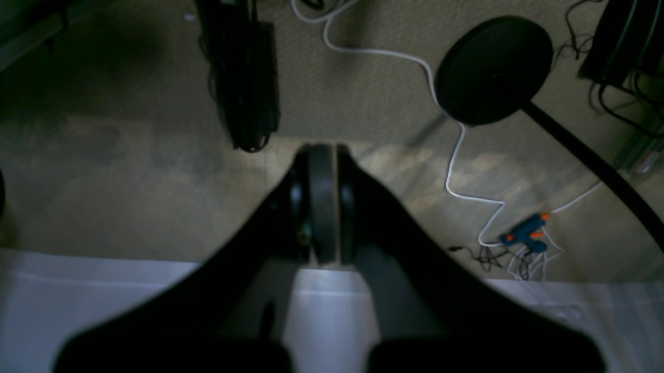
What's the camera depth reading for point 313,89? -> Approx. 0.316 m.
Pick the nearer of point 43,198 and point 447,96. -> Point 447,96.
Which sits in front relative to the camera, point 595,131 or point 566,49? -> Point 566,49.
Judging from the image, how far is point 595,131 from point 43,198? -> Approx. 0.760 m.
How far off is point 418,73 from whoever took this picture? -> Approx. 0.310 m.
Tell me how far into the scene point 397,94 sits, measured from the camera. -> Approx. 0.324 m.
